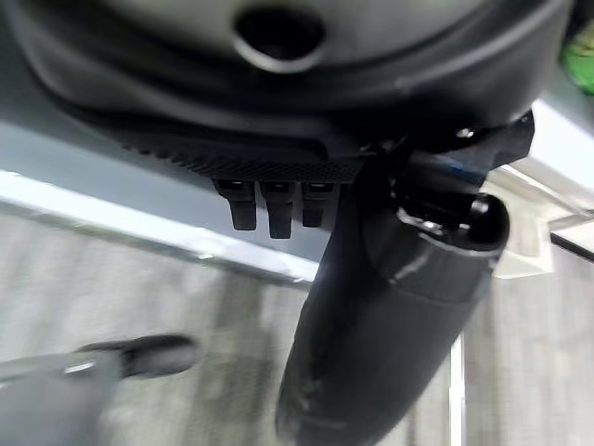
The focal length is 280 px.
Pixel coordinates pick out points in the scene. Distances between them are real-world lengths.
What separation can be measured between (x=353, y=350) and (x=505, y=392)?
98.1 cm

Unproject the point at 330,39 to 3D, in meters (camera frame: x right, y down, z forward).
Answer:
(0.003, -0.030, 0.043)

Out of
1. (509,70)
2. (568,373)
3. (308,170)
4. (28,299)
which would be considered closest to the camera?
(509,70)

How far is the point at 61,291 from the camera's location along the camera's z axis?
0.49 meters

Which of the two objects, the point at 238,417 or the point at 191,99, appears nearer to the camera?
the point at 191,99

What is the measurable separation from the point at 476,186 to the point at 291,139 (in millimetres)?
38

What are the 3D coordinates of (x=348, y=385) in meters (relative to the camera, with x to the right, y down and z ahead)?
(0.010, 0.037, 0.070)

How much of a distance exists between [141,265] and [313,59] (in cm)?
59.8

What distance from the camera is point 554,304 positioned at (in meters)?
0.92

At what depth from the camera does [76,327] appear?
48.8cm

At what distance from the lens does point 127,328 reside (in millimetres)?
514

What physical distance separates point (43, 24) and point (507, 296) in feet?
3.46

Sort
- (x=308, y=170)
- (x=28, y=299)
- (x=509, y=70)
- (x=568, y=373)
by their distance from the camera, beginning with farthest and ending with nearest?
1. (x=568, y=373)
2. (x=28, y=299)
3. (x=308, y=170)
4. (x=509, y=70)

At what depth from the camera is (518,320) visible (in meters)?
0.85

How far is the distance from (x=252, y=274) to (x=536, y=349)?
34.80 inches

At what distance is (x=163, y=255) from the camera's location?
558mm

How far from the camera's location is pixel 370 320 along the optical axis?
0.203 feet

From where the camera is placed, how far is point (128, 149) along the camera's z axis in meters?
0.07

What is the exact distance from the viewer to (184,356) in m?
0.53

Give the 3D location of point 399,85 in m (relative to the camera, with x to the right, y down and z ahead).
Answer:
(0.015, -0.025, 0.046)

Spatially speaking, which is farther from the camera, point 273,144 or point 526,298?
point 526,298

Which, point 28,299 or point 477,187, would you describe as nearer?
point 477,187
